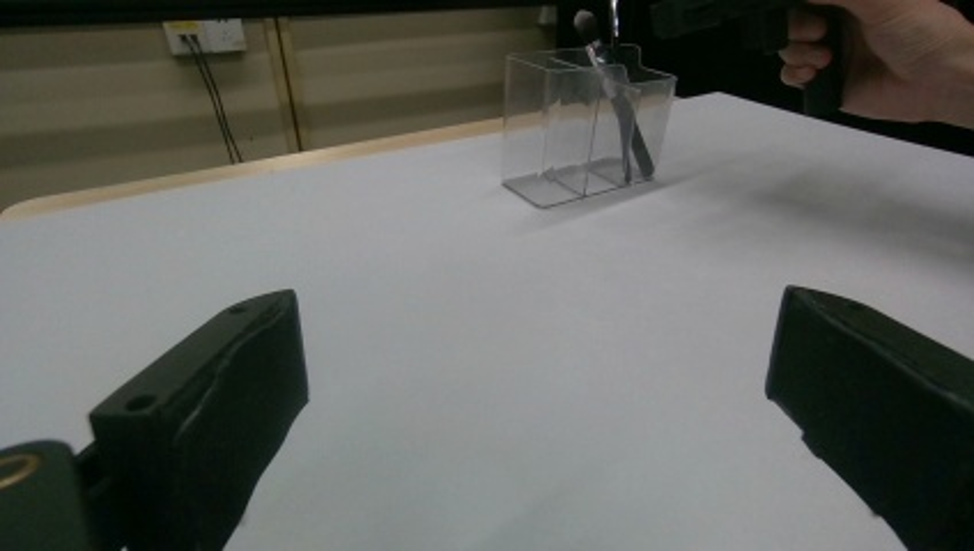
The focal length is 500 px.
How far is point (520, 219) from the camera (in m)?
0.363
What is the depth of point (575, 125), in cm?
35.2
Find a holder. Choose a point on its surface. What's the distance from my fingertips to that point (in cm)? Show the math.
Where the fingertips would meet: at (530, 308), depth ≈ 11.4 cm
Holder: at (586, 111), depth ≈ 35.0 cm
Ahead = object depth − fingertip depth = 35.0 − 11.4 = 23.6 cm
Right of the fingertips ≈ 6.0 cm
Down from the fingertips ≈ -12.3 cm
Straight-line distance = √(ahead² + right² + down²) = √(23.6² + 6.0² + (-12.3)²) = 27.3 cm
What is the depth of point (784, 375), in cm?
9.2
